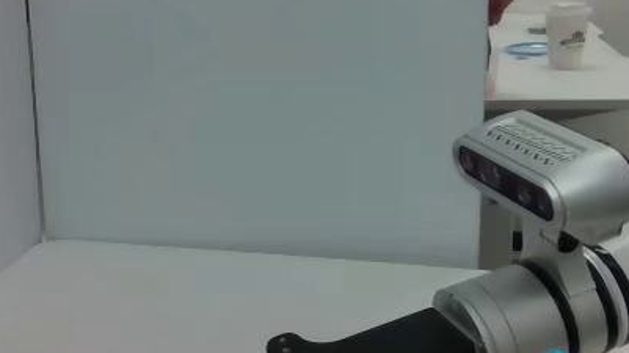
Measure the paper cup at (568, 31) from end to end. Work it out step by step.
Actual size ≈ 12.7 cm
Edges: (568, 3), (568, 69)
Size in pixels = 69 − 3 = 66 px
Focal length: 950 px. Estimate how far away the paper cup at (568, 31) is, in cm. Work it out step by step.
Depth = focal length × actual size ÷ size in pixels = 950 × 12.7 ÷ 66 = 182.8 cm
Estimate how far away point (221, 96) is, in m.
0.830
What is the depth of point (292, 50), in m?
0.803
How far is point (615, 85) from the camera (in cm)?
167.1
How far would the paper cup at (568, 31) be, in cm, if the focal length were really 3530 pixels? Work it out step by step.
Depth = focal length × actual size ÷ size in pixels = 3530 × 12.7 ÷ 66 = 679.3 cm
